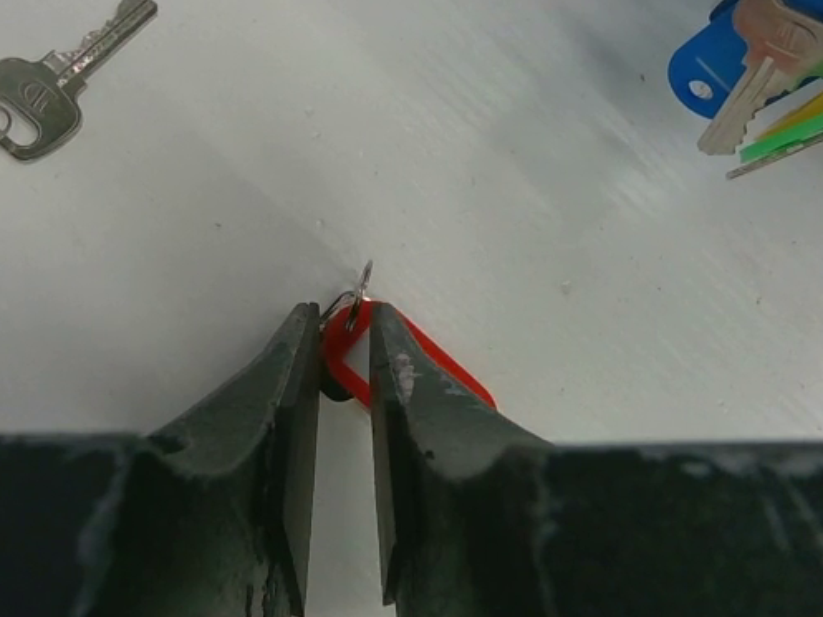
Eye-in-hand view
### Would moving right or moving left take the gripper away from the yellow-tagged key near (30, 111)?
Right

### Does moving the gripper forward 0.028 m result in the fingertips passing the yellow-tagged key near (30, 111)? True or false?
False

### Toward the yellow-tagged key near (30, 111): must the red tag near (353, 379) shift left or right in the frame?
Left

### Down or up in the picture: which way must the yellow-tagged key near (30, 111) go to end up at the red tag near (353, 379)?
Down

